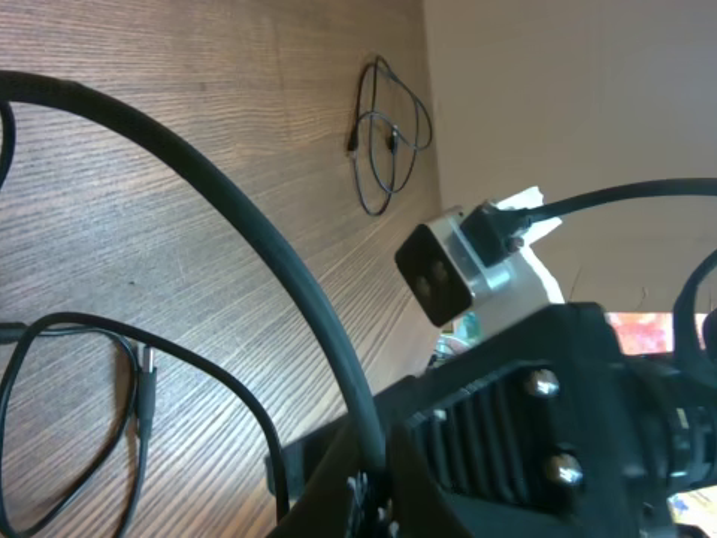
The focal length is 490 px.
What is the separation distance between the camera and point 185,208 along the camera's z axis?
0.29 m

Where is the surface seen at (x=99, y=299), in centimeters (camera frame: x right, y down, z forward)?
(-12.5, 1.5, 23.8)

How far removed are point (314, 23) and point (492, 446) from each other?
413mm

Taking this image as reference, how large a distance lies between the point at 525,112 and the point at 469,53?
13.2 cm

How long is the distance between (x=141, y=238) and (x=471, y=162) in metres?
0.68

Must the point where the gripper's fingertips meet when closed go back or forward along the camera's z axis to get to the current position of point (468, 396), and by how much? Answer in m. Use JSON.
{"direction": "forward", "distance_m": 0.035}

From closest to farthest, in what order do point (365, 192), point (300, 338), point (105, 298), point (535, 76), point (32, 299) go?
point (32, 299) → point (105, 298) → point (300, 338) → point (365, 192) → point (535, 76)

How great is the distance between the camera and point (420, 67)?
0.75 m

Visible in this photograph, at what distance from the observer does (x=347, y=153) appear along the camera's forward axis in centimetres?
49.7

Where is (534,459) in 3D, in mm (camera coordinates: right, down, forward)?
(45, 49, 121)

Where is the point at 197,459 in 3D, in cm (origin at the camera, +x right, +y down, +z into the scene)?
(-9.8, 11.7, 30.0)

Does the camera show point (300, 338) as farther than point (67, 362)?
Yes

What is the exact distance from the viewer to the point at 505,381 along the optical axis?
13.0cm

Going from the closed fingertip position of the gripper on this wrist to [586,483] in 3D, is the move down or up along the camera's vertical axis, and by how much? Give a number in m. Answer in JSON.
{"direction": "down", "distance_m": 0.018}

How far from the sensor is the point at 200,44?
0.988 ft

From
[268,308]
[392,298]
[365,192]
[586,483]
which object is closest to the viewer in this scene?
[586,483]

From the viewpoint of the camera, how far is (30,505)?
0.684ft

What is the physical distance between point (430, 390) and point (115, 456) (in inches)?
7.65

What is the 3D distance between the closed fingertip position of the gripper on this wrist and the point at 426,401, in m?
0.04

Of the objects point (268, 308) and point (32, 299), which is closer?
point (32, 299)

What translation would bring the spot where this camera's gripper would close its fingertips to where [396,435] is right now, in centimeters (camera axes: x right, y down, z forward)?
(0.3, -0.6, -1.3)

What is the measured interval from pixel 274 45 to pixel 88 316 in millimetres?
249

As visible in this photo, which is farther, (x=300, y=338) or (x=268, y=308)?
(x=300, y=338)

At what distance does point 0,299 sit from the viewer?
0.20 meters

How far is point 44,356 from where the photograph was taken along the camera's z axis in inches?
8.41

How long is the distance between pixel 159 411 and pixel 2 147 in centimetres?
15.1

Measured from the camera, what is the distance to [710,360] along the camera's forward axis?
0.17m
